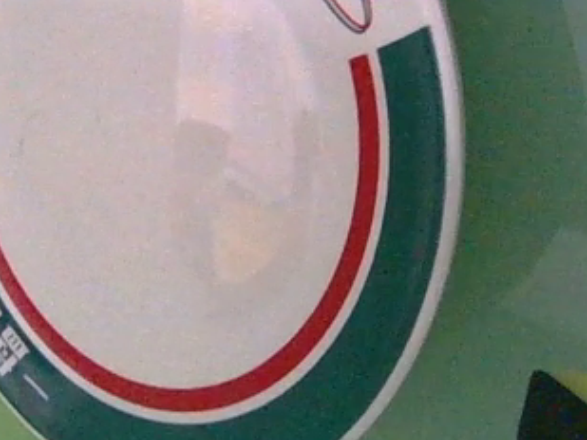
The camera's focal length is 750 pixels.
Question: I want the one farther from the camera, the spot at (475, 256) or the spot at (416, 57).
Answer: The spot at (475, 256) is farther.

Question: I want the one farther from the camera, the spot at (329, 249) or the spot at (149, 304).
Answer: The spot at (149, 304) is farther.

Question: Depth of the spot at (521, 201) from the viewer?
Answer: It's about 17.3 cm away.

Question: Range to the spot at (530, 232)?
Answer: That's 17.3 cm.

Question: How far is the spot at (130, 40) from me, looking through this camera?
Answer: About 18.2 cm from the camera.

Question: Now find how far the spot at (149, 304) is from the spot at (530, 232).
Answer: Somewhere around 9.4 cm.

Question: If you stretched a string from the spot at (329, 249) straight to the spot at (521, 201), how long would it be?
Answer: Just about 4.5 cm.

